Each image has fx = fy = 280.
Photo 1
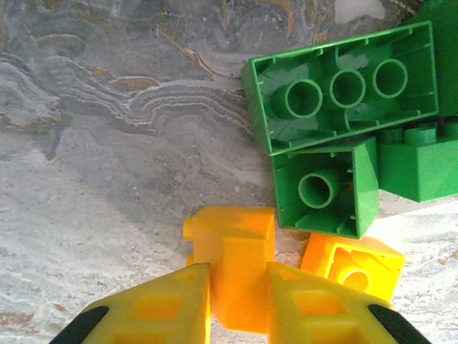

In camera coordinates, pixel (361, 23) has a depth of 11.3 cm.
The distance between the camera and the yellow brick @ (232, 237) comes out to 8.6 cm.
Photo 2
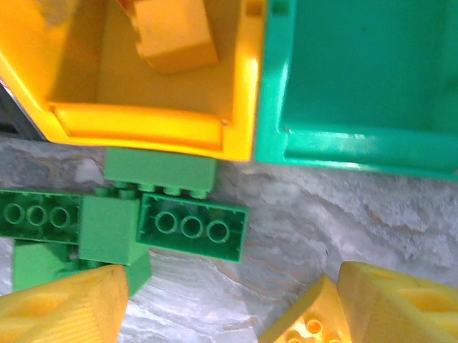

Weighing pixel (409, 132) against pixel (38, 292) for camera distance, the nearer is pixel (38, 292).
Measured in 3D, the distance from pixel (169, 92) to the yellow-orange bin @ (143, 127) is 4.7 cm.
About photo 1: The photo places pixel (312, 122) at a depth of 11.2 cm.
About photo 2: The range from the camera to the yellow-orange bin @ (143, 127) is 14.9 cm.
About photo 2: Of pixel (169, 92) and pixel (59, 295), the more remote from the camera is pixel (169, 92).
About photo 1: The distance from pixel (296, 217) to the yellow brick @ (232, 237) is 3.6 cm.
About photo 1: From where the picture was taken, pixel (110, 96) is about 10.5 cm away.
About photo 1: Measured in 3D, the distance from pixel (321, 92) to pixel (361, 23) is 4.1 cm.
